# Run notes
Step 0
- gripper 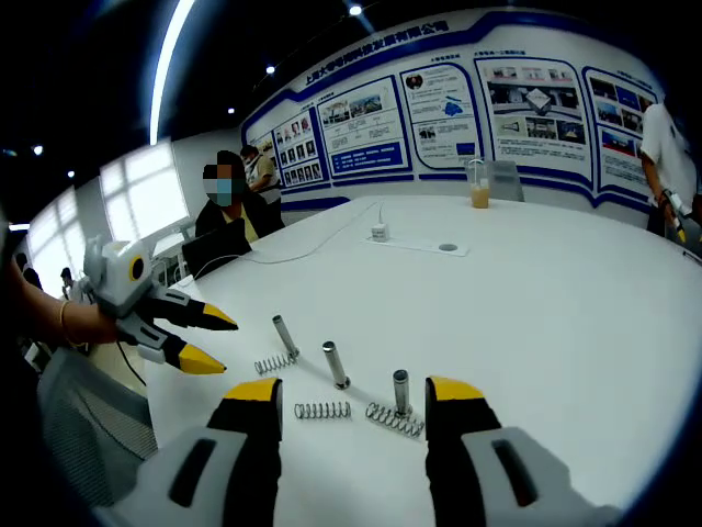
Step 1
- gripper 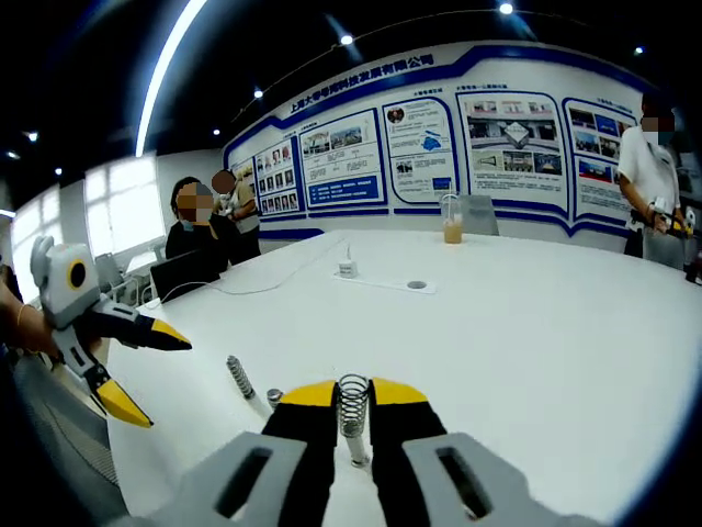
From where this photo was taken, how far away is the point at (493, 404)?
Roughly 17.2 cm from the viewpoint.
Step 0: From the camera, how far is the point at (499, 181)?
135.0 cm, roughly.
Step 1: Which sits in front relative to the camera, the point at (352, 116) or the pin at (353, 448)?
The pin at (353, 448).
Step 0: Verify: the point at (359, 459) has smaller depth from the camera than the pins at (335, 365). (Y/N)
Y.
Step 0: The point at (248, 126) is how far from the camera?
Maybe 357.1 cm.
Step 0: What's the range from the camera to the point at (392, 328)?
Around 28.2 cm.
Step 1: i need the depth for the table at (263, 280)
Roughly 61.3 cm.
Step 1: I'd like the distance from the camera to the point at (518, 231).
164.5 cm from the camera.
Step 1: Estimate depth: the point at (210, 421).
Around 17.7 cm.
